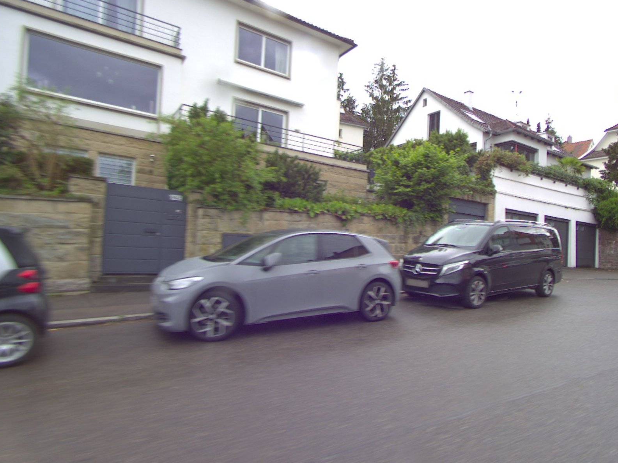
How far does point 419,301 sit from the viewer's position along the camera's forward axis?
26.8 ft

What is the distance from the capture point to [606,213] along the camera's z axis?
19.5 meters

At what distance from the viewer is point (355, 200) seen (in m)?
14.5

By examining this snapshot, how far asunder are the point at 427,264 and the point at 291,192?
5174 mm

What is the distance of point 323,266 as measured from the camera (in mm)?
6173

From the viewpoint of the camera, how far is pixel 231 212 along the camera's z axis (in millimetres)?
10035

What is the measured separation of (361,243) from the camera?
21.8 feet

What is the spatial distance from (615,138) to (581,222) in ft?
27.0

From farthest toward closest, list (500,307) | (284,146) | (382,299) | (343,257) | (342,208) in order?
(284,146) → (342,208) → (500,307) → (382,299) → (343,257)

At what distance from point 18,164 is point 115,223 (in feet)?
10.0

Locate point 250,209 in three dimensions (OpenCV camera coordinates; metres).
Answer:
(-1.52, -0.55, 10.23)

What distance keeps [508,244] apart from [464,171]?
732 centimetres

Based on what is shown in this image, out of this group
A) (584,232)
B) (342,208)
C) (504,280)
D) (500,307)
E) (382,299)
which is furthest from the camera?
(584,232)

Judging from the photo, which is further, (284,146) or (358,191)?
(358,191)

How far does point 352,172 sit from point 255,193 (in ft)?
21.4

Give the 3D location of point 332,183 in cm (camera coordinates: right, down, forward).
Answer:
(95, -185, 1551)

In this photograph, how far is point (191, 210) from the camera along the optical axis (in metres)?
9.73

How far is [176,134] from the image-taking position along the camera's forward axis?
10.5 meters

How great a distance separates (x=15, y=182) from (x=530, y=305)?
11046 millimetres

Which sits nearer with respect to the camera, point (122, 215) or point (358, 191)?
point (122, 215)

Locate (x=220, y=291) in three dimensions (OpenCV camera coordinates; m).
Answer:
(-1.25, 0.82, 5.56)

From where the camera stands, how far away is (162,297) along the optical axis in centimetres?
522

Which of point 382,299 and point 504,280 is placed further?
point 504,280
